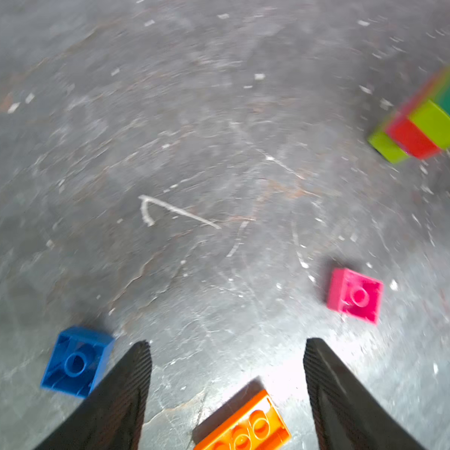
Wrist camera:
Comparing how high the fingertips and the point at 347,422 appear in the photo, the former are higher.
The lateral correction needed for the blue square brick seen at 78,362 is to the left.
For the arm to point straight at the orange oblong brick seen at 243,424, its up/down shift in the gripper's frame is 12.0 cm down.
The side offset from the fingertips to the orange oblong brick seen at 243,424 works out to 1.1 cm to the right.
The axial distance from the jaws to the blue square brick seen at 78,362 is 4.6 cm.
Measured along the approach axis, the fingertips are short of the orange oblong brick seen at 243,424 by 3.6 cm.
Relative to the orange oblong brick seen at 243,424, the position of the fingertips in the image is higher.
